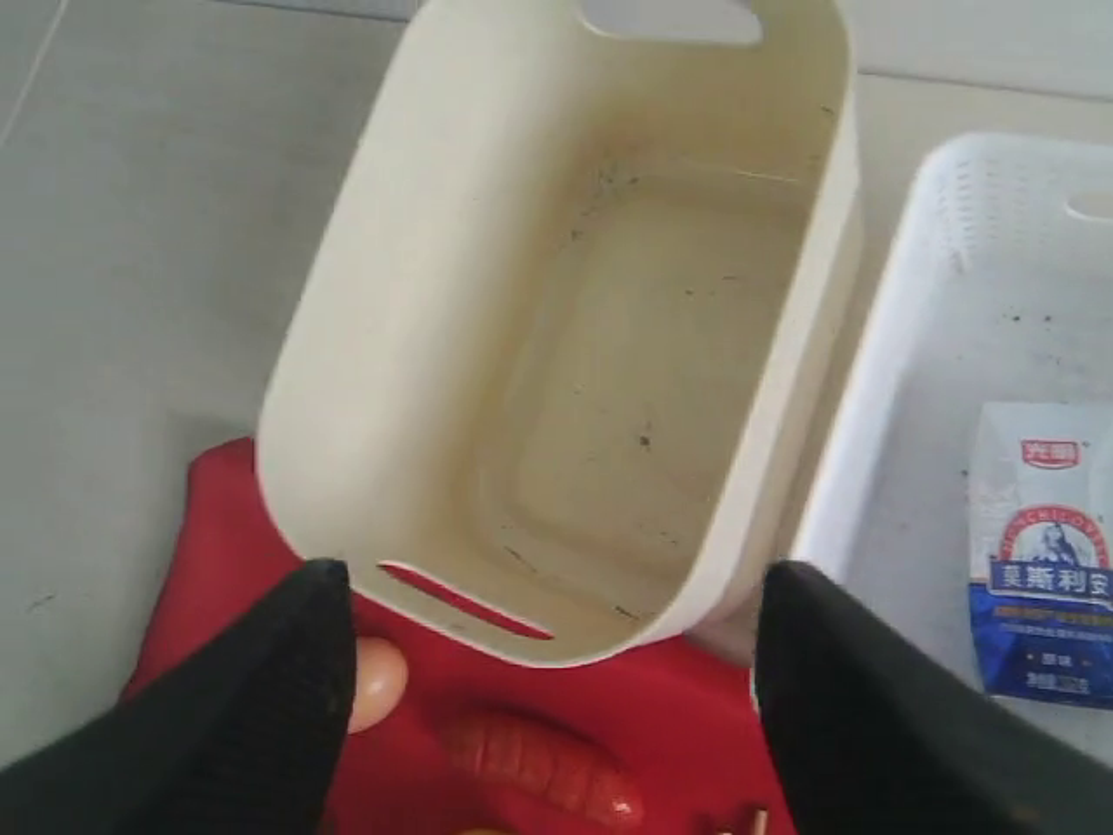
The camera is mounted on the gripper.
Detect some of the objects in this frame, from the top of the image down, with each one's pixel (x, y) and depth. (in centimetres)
- white plastic basket: [997, 284], 35.8 cm
- beige plastic basket: [550, 369], 43.2 cm
- blue and white packet: [1040, 475], 29.4 cm
- red cloth: [680, 717], 36.3 cm
- red sausage: [560, 768], 36.0 cm

